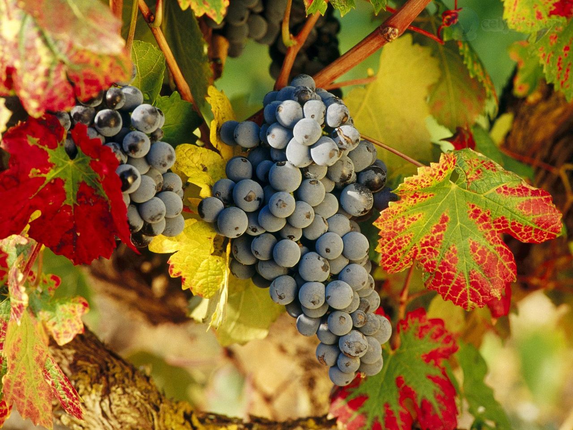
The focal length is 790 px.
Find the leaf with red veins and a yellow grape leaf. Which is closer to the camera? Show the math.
Leaf with red veins: pixel (463, 226), depth ≈ 39.3 cm
Yellow grape leaf: pixel (398, 102), depth ≈ 47.3 cm
Depths: 39.3 < 47.3
Closer: leaf with red veins
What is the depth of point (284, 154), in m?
0.371
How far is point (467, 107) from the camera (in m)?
0.490
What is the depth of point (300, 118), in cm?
36.5
